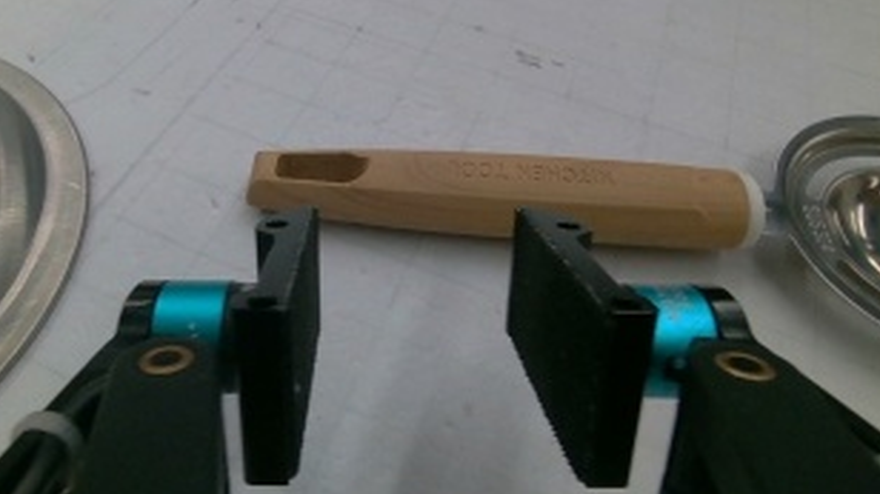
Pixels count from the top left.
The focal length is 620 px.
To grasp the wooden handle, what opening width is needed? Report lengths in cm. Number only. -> 1.9
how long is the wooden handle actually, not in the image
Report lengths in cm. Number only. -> 12.1
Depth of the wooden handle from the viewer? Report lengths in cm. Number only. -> 14.5
